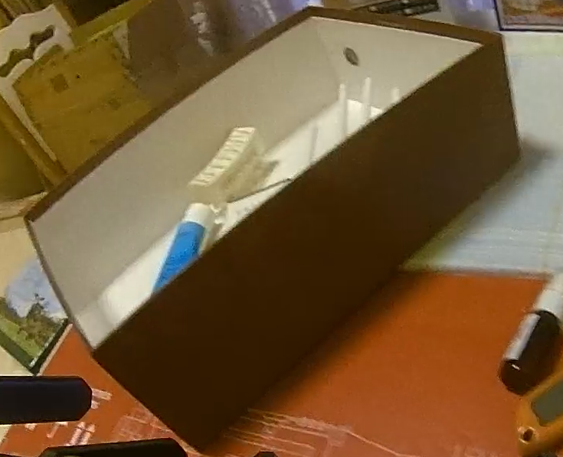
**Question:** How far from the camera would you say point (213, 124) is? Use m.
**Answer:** 0.55

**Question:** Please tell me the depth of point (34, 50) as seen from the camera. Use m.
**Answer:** 1.46

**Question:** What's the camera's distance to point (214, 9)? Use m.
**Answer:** 1.86

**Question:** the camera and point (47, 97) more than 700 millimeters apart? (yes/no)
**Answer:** Yes

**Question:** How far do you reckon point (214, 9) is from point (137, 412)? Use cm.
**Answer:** 170

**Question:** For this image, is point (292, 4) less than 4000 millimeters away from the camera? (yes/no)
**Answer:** Yes

